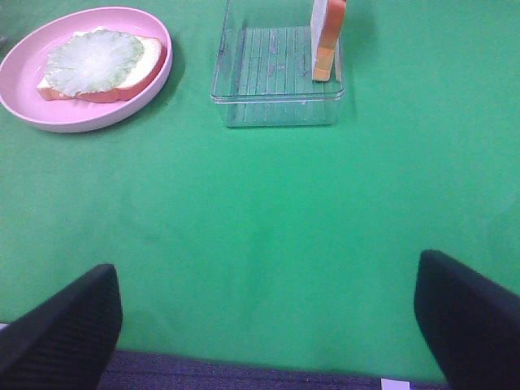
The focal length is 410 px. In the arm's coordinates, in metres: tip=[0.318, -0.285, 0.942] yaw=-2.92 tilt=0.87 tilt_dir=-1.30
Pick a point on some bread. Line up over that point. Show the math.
Bread: pixel (327, 36)
Going straight down, the gripper lands at: (266, 358)
Offset right in the image: about 0.064 m
Offset up in the image: about 0.293 m
Image right, in the arm's axes = (cos(yaw), sin(yaw)) = (cos(-2.92), sin(-2.92)) = (-0.976, -0.220)
Image up, in the arm's axes = (-sin(yaw), cos(yaw)) = (0.220, -0.976)
Move = offset right * image right + offset up * image up = 0.064 * (-0.976, -0.220) + 0.293 * (0.220, -0.976) = (0.002, -0.300) m
Goal = tip + move = (0.318, -0.285) + (0.002, -0.300) = (0.320, -0.585) m
Length of the move = sqrt(0.002^2 + (-0.300)^2) = 0.300 m
Lined up to begin with (within 0.02 m)? 0.300 >= 0.02, so no
